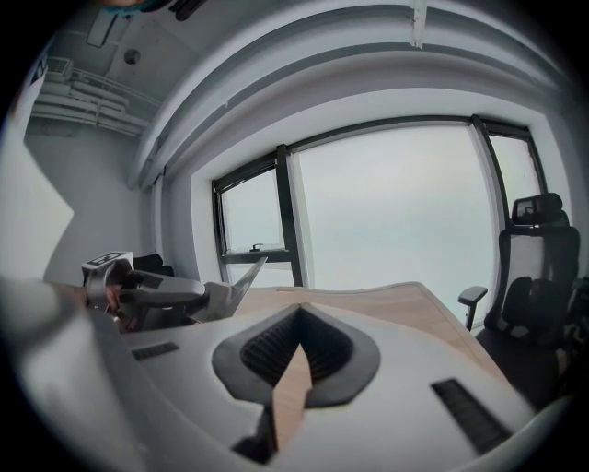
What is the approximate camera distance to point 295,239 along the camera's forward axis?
101.4 cm

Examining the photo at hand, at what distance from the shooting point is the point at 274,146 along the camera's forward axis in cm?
102.7

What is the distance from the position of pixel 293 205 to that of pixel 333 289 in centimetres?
71.7

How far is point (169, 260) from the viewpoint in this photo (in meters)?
1.43

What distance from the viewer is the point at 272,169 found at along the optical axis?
1.12m

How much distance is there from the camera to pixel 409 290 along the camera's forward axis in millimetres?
484

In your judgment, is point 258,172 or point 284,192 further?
point 258,172

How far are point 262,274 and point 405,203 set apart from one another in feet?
4.20

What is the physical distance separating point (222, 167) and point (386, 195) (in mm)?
1426

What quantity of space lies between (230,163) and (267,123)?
22.50 inches

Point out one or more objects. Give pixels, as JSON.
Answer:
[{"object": "blade", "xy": [238, 283]}]

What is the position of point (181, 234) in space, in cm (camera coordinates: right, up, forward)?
(-125.2, -0.7, 124.3)

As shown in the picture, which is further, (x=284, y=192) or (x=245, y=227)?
(x=245, y=227)

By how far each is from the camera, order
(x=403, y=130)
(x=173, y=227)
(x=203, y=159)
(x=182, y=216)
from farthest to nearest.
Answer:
(x=173, y=227) → (x=182, y=216) → (x=203, y=159) → (x=403, y=130)

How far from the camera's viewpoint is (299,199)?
108.8 cm

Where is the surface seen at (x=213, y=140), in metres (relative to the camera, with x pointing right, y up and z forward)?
(-0.773, 0.849, 1.009)

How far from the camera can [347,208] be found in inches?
37.73

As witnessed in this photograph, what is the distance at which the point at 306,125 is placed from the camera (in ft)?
2.71
